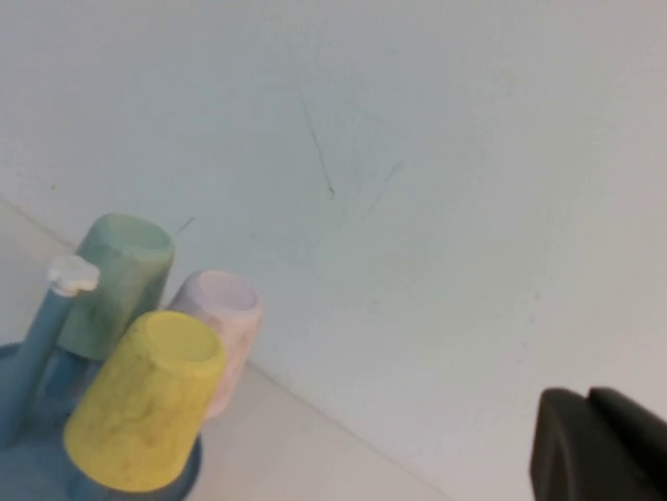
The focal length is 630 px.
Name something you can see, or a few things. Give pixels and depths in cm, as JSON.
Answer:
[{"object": "knob", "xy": [72, 273], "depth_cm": 37.6}]

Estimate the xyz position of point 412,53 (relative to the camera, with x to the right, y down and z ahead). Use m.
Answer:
(0.059, -0.153, 0.463)

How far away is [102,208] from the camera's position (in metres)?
0.60

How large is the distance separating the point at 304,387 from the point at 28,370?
252 mm

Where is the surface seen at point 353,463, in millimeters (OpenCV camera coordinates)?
(19, 171, 544)

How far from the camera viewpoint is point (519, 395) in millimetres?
510

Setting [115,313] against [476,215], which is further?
[476,215]

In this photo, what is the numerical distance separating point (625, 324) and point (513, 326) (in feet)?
0.26

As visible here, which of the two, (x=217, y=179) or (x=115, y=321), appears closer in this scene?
(x=115, y=321)

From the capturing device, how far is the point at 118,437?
0.34 meters

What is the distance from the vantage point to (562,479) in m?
0.10

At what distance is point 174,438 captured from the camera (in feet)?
1.15

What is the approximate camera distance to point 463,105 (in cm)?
46.0

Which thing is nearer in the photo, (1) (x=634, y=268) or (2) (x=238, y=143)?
(1) (x=634, y=268)

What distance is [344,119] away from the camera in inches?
19.61

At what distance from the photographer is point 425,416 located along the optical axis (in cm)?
55.0

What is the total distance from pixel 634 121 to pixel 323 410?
0.35m

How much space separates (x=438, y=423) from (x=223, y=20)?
378mm
